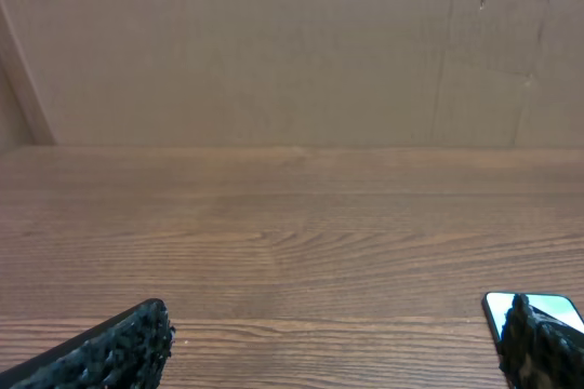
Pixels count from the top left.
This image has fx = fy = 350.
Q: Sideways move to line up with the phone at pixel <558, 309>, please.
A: 183 millimeters to the right.
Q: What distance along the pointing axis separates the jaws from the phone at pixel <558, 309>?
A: 153 millimeters.
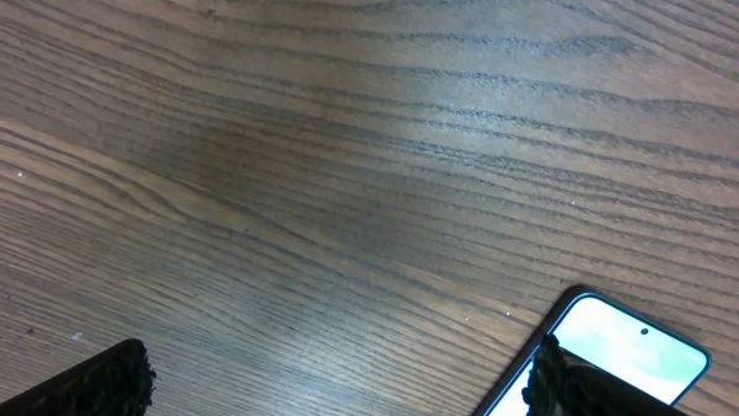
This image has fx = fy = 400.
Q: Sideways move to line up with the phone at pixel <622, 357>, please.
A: 129 millimeters to the right.
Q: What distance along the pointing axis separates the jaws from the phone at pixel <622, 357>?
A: 68 millimeters.
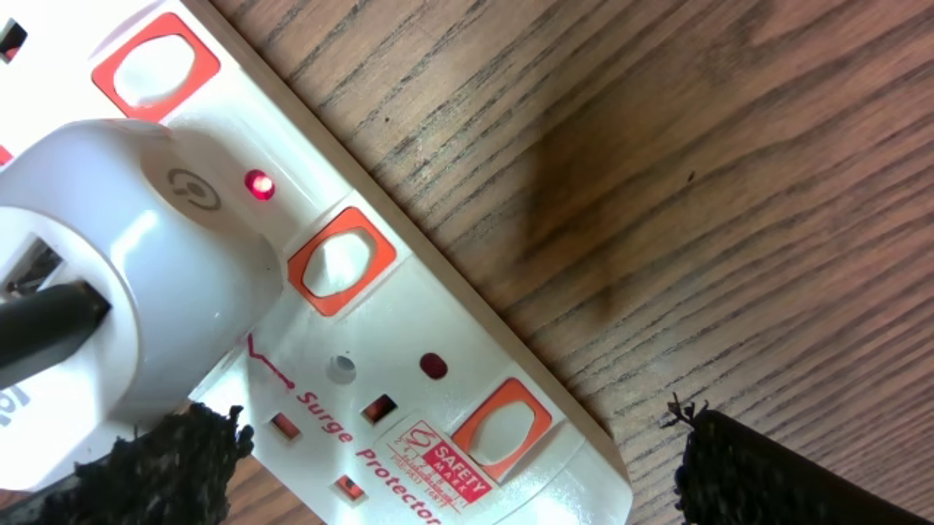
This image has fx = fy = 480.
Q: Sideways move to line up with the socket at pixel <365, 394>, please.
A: 23 millimeters to the left.
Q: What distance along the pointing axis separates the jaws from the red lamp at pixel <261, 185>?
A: 26 millimeters.
